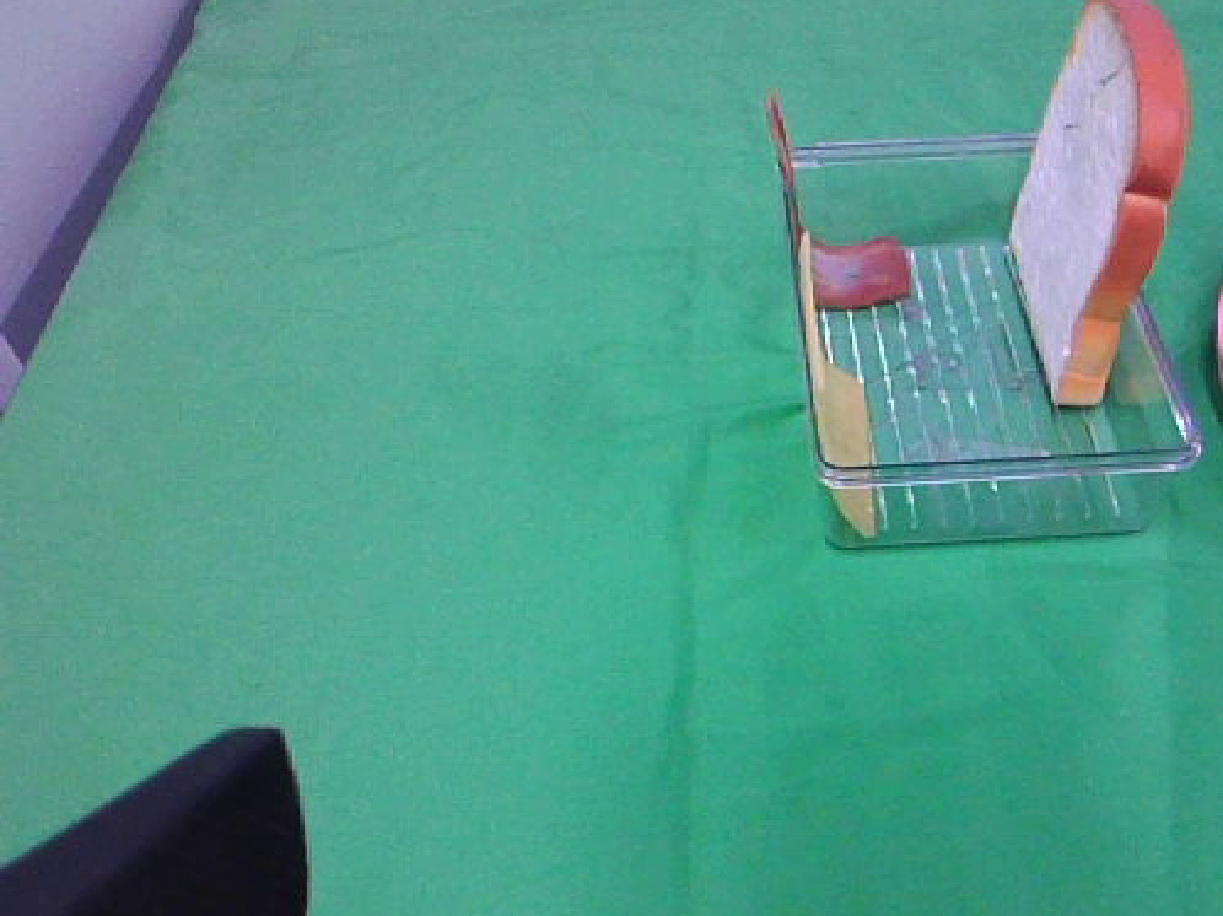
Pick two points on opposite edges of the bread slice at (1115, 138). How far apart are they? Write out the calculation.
Real span ~ 13.7 cm
Endpoints: (1044, 363), (1156, 10)
Span in the image = sqrt((1156 - 1044)**2 + (363 - 10)**2) = 370 px
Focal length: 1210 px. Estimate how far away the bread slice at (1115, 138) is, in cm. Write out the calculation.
Depth = focal length * real span / span in the image = 1210 * 13.7 / 370 = 44.8 cm
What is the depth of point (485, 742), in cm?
39.4
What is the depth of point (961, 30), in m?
0.68
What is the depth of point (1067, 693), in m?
0.41
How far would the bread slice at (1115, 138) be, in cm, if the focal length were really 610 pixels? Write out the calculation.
Depth = focal length * real span / span in the image = 610 * 13.7 / 370 = 22.6 cm
